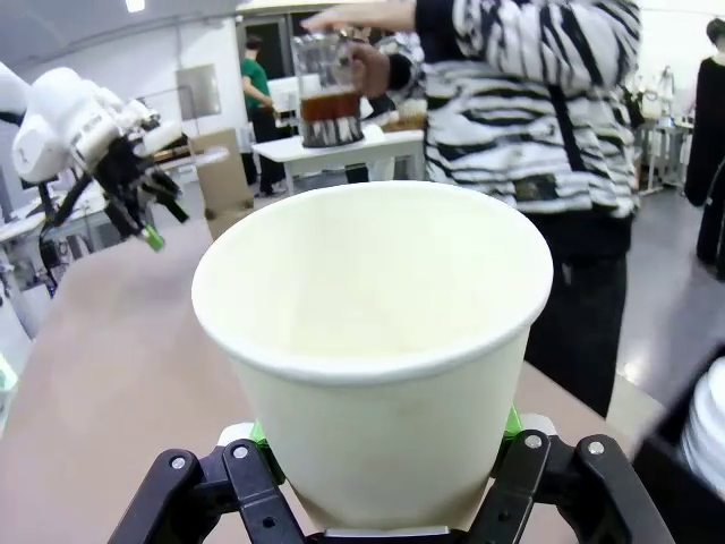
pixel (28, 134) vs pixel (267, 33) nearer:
pixel (28, 134)
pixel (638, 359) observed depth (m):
1.61
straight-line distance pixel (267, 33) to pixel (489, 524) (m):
6.98
